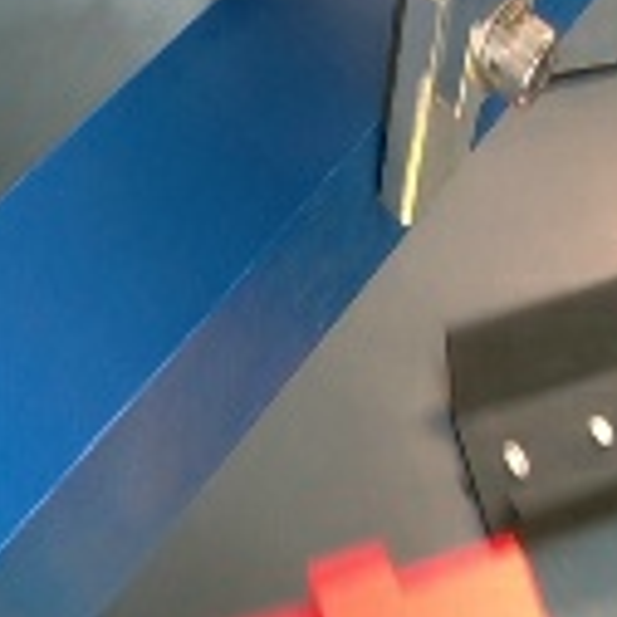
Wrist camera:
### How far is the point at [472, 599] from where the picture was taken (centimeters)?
Roughly 32.7 cm.

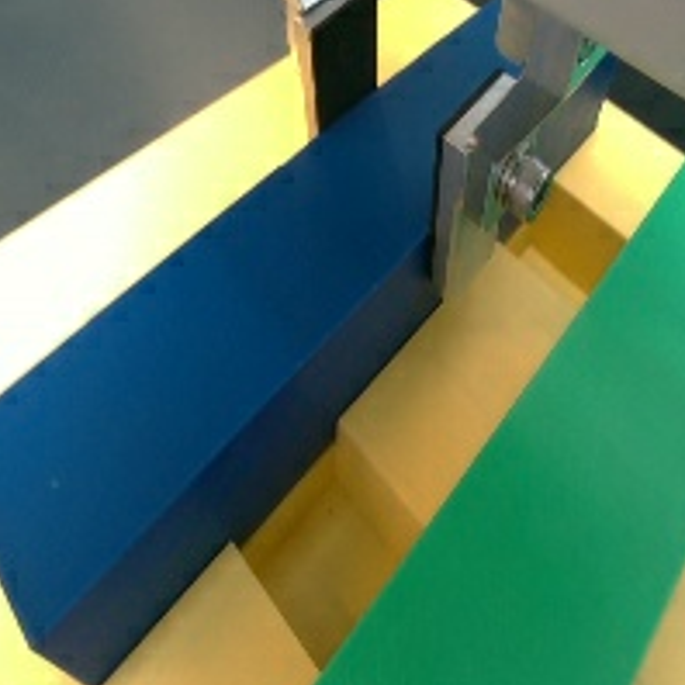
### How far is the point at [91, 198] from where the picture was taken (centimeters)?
Roughly 16.7 cm.

